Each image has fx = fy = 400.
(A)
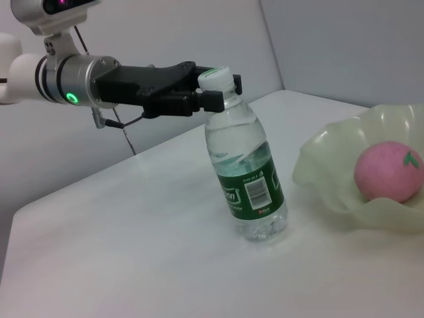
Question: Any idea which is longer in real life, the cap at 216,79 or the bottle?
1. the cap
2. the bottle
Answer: 2.

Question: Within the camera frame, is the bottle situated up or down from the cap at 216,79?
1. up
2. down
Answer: 2.

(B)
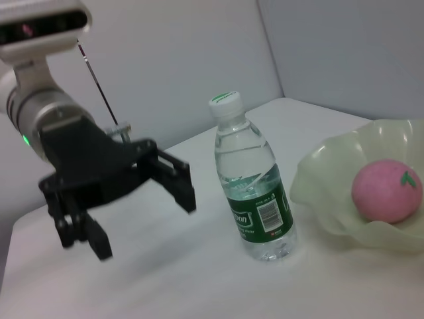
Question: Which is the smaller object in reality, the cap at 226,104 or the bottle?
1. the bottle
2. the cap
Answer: 2.

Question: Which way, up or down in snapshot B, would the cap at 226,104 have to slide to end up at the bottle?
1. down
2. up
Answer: 1.

